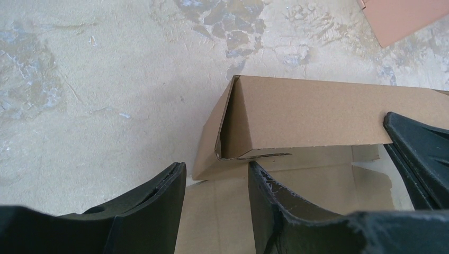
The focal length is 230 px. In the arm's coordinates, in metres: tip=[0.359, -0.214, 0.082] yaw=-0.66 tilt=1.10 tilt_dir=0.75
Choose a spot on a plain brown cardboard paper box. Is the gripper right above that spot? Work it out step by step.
Plain brown cardboard paper box: at (311, 120)
Where the gripper would land: (212, 168)
Offset right in the picture ≈ 0.051 m
Offset up in the picture ≈ 0.028 m
Picture right, in the arm's axes = (cos(yaw), sin(yaw)) = (cos(-0.66), sin(-0.66)) = (0.790, -0.613)
Picture up, in the arm's axes = (-sin(yaw), cos(yaw)) = (0.613, 0.790)
Move = offset right · picture right + offset up · picture up = 0.051 · (0.790, -0.613) + 0.028 · (0.613, 0.790) = (0.057, -0.009) m
Target = tip + move = (0.359, -0.214) + (0.057, -0.009) = (0.416, -0.223) m
Length of the move = √(0.057² + (-0.009)²) = 0.058 m
Lined up (within 0.02 m)? 0.058 ≥ 0.02, so no
